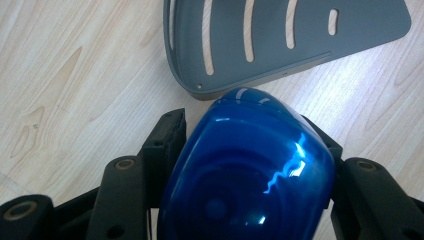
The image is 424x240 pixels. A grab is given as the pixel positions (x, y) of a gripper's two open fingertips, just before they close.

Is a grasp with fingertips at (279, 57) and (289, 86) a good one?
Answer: Yes

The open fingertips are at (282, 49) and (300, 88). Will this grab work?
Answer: Yes

